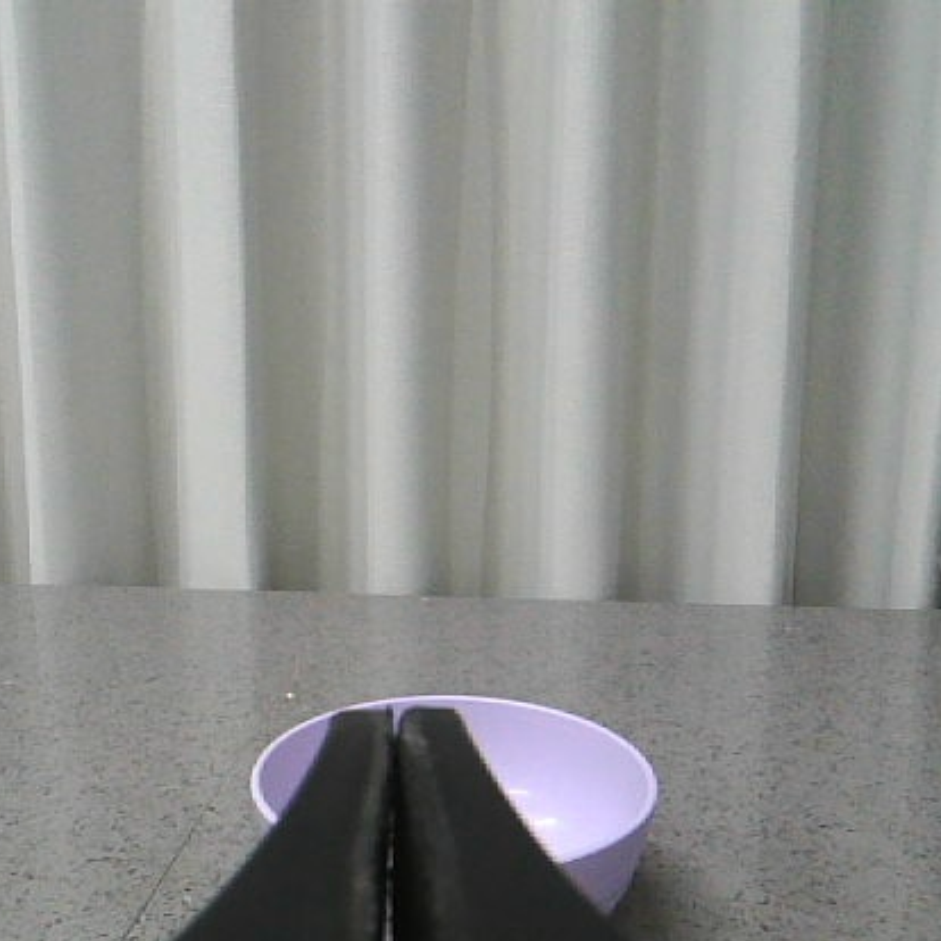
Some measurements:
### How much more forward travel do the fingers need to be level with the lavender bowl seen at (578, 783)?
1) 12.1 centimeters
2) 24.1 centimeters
2)

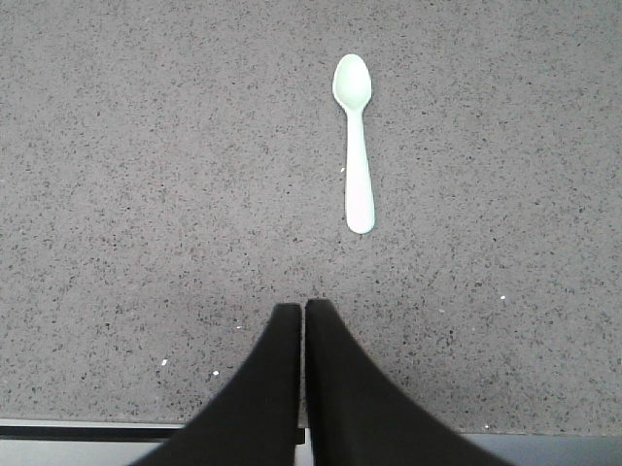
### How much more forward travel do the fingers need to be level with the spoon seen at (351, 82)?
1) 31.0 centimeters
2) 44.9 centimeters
1)

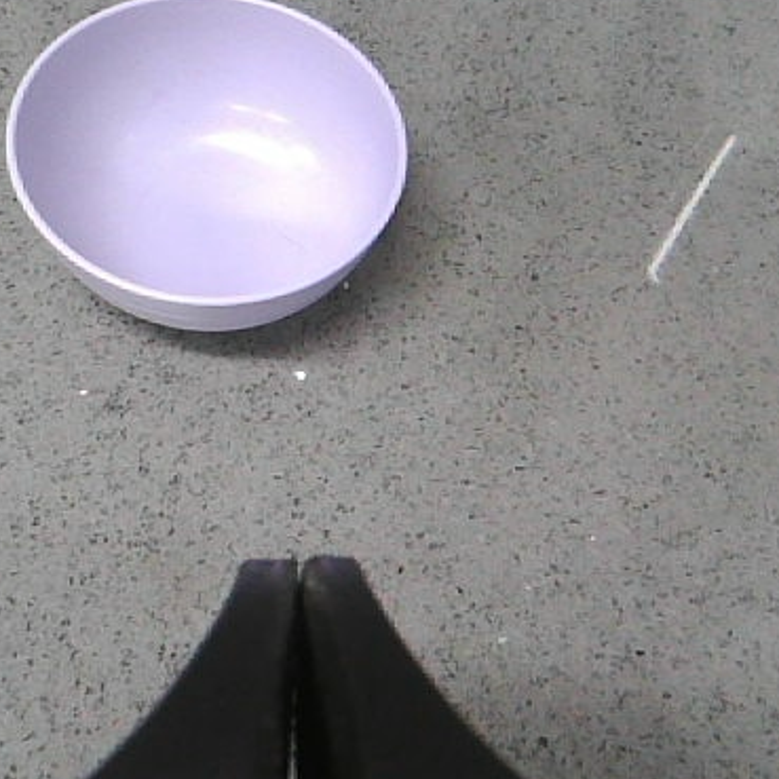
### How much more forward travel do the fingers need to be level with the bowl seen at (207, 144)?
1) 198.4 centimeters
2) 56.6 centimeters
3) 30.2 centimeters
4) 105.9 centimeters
3)

